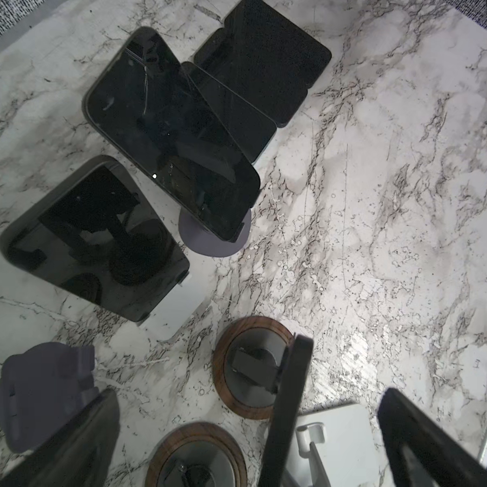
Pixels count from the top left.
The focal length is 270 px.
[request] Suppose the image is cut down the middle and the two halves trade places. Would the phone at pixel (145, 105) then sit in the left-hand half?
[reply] no
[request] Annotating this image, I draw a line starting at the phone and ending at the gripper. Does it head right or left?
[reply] right
